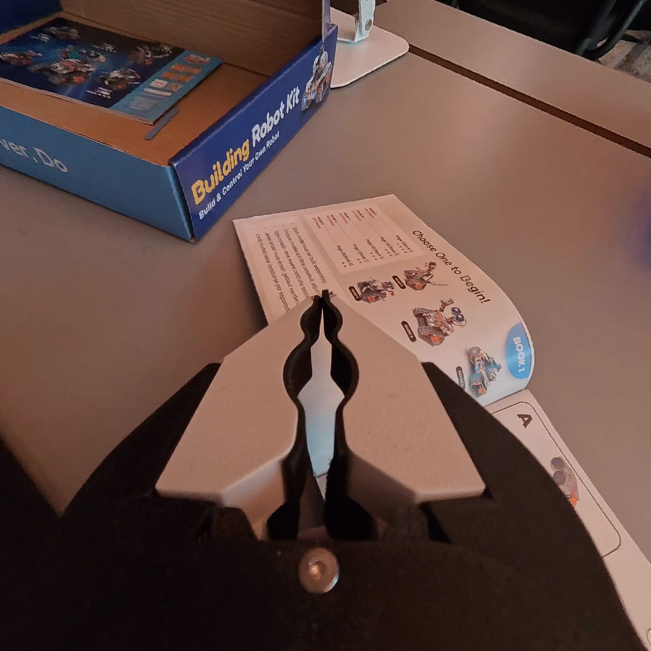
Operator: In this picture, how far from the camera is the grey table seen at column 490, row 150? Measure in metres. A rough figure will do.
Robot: 0.32 m.
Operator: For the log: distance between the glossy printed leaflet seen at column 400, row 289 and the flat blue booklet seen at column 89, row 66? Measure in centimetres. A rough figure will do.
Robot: 36 cm.
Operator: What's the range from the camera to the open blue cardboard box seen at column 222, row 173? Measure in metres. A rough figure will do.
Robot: 0.22 m.
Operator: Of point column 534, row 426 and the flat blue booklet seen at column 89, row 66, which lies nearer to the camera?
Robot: Point column 534, row 426.
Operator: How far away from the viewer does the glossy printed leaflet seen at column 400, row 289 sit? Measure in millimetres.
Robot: 192 mm.
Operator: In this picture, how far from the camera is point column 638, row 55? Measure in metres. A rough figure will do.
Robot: 2.45 m.
